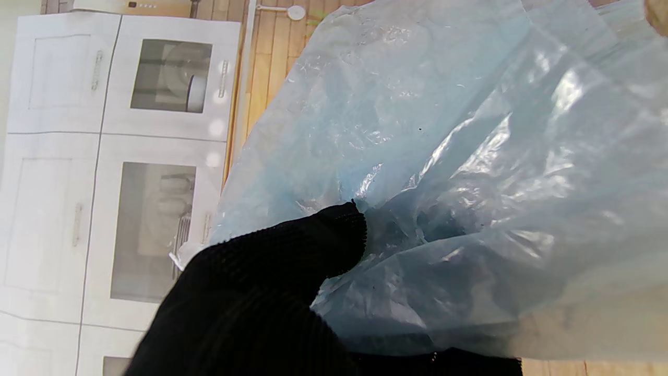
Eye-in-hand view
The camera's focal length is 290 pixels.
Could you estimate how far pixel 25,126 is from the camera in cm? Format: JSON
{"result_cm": 48.2}
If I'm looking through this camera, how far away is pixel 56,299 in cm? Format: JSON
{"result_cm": 44.8}
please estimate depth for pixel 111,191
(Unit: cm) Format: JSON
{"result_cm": 45.6}
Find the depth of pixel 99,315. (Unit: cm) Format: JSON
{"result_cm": 44.3}
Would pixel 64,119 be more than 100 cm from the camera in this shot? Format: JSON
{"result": false}
